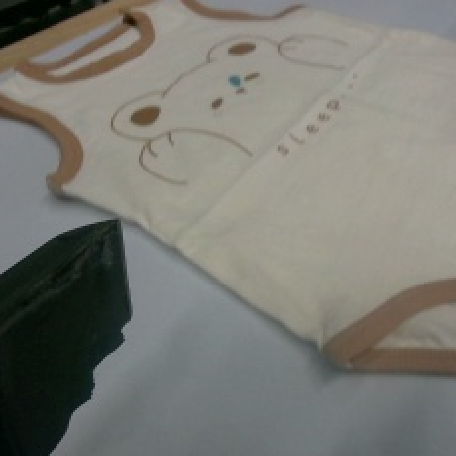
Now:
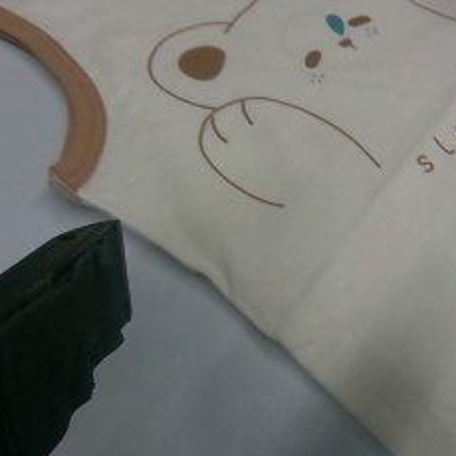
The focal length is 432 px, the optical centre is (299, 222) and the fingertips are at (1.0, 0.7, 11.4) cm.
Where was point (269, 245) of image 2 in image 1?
[176, 203]
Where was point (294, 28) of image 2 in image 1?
[206, 88]
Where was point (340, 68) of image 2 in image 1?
[234, 106]
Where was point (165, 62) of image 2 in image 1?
[122, 118]
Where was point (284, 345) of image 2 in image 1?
[178, 248]
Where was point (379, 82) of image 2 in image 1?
[259, 109]
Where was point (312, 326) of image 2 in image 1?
[196, 237]
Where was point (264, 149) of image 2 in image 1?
[179, 156]
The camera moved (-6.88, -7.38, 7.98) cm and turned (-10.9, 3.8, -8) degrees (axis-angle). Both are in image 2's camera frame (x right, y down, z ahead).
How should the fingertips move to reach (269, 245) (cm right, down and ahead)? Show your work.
Same point in image 1: (176, 203)
Lens distortion: small
With the camera's turn undone = (176, 203) rotated by (10.9, -3.8, 8) degrees = (150, 98)
Disparity in y = 98 - 245 = -147 px
Pixels from centre = 98 - 222 = -124 px
Depth = (focal length · move down - pixels from centre · move ahead) / disparity = (432 · (-7.38) - (-124) · 7.98) / (-147) = (-3188.16 - (-989.52)) / (-147) = -2198.64 / (-147) = 15.0 cm
Right of the camera = (x - centre x) · depth / focal length = (269 - 299) · 15.0 / 432 = -1.0 cm
Down from the camera = (y - centre y) · depth / focal length = (245 - 222) · 15.0 / 432 = 0.8 cm
From the fingertips = (right, down, depth) - fingertips = (-1.0, 0.8, 15.0) - (1.0, 0.7, 11.4) = (-2.0, 0.1, 3.6) cm
Would the fingertips close on that exact spot? no
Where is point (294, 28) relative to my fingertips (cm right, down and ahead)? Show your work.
Same point in image 1: (206, 88)
Lens distortion: small
With the camera's turn undone = (206, 88) rotated by (10.9, -3.8, 8) degrees = (194, -27)
Disparity in x = 194 - 294 = -100 px
Pixels from centre = 194 - 299 = -105 px
Depth = (focal length · move right - pixels from centre · move ahead) / disparity = (432 · (-6.88) - (-105) · 7.98) / (-100) = (-2972.16 - (-837.9)) / (-100) = -2134.26 / (-100) = 21.3 cm
Right of the camera = (x - centre x) · depth / focal length = (294 - 299) · 21.3 / 432 = -0.2 cm
Down from the camera = (y - centre y) · depth / focal length = (28 - 222) · 21.3 / 432 = -9.6 cm
From the fingertips = (right, down, depth) - fingertips = (-0.2, -9.6, 21.3) - (1.0, 0.7, 11.4) = (-1.2, -10.3, 9.9) cm
Would the fingertips close on that exact spot? no
